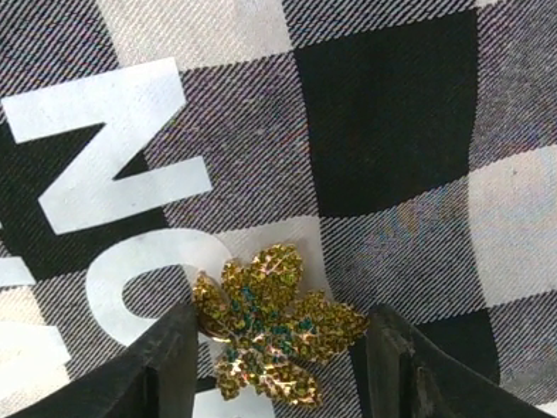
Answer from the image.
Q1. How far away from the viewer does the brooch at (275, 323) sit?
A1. About 0.139 m from the camera.

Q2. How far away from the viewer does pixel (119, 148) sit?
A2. About 0.130 m from the camera.

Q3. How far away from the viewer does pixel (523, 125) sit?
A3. About 0.131 m from the camera.

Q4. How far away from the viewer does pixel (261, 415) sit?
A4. About 0.161 m from the camera.

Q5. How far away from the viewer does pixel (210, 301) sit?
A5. About 0.140 m from the camera.

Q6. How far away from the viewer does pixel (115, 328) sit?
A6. About 0.147 m from the camera.

